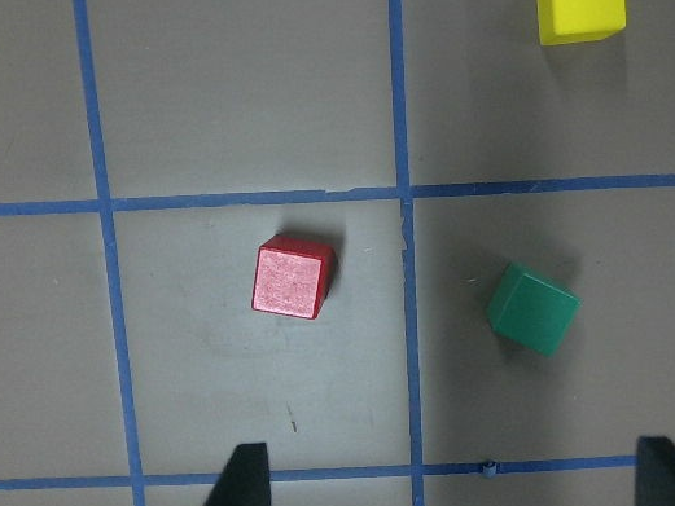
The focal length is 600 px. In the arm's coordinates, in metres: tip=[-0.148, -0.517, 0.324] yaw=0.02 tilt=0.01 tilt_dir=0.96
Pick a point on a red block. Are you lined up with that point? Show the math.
Red block: pixel (292, 277)
Going straight down, the gripper lands at: (417, 266)
Error right in the picture ~ -0.092 m
Error up in the picture ~ 0.002 m
Picture right, in the arm's axes = (cos(yaw), sin(yaw)) = (cos(0.02), sin(0.02)) = (1.000, 0.020)
Picture up, in the arm's axes = (-sin(yaw), cos(yaw)) = (-0.020, 1.000)
Move = error right * picture right + error up * picture up = -0.092 * (1.000, 0.020) + 0.002 * (-0.020, 1.000) = (-0.092, 0.000) m
New position = tip + move = (-0.148, -0.517) + (-0.092, 0.000) = (-0.240, -0.517) m
Length of the move = sqrt((-0.092)**2 + 0.000**2) = 0.092 m
Lined up (within 0.02 m)? 0.092 >= 0.02, so no
